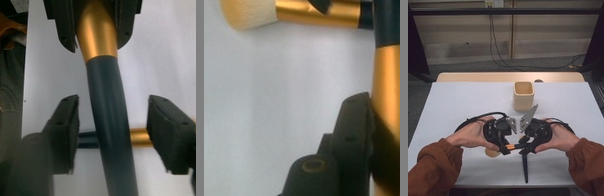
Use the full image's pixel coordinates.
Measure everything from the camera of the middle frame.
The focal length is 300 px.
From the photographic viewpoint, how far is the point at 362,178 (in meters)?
0.066

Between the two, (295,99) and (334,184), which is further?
(295,99)

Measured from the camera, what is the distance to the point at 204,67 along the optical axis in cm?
19.0

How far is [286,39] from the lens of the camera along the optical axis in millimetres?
187

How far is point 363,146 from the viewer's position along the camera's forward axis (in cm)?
6.7

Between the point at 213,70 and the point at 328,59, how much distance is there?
6.6 cm

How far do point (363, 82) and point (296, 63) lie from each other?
42mm

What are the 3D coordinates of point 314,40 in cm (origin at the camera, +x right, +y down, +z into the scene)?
(0.8, -3.5, 18.5)

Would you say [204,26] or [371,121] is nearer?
[371,121]

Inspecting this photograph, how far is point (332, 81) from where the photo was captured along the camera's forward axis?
18.2 centimetres

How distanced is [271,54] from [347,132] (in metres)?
0.123

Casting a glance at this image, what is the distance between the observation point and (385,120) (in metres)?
0.074

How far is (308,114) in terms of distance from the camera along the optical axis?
0.595 ft

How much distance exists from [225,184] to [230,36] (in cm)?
8.5

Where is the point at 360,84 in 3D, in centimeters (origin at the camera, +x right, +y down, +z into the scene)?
(3.6, -0.8, 18.0)

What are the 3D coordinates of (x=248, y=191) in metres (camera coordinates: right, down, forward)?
(-0.029, 0.053, 0.181)

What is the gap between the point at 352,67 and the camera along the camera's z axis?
0.181 metres

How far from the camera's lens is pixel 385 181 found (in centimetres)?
7.6

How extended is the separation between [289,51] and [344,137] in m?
0.122

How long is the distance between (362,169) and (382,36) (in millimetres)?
34
